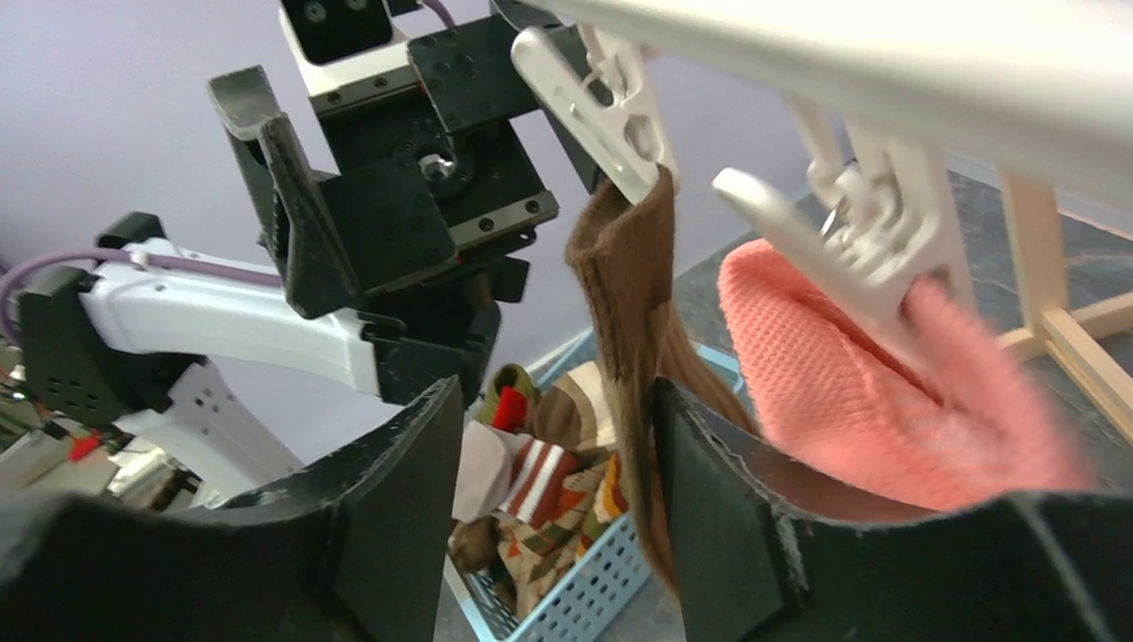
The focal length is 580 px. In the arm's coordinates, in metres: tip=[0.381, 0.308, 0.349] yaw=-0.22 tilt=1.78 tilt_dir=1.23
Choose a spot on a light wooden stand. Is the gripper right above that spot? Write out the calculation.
Light wooden stand: at (1060, 333)
Going straight down, the gripper lands: below the image
Gap right in the image ~ 0.228 m
Gap up in the image ~ 0.199 m
Image right, in the arm's axes = (cos(yaw), sin(yaw)) = (cos(-0.22), sin(-0.22)) = (0.976, -0.218)
Image up, in the arm's axes = (-sin(yaw), cos(yaw)) = (0.218, 0.976)
Move = gap right * image right + gap up * image up = 0.228 * (0.976, -0.218) + 0.199 * (0.218, 0.976) = (0.266, 0.145) m
Target = tip + move = (0.381, 0.308) + (0.266, 0.145) = (0.647, 0.453) m
Distance to move = sqrt(0.266**2 + 0.145**2) = 0.303 m
Lined up (within 0.02 m)? 0.303 >= 0.02, so no
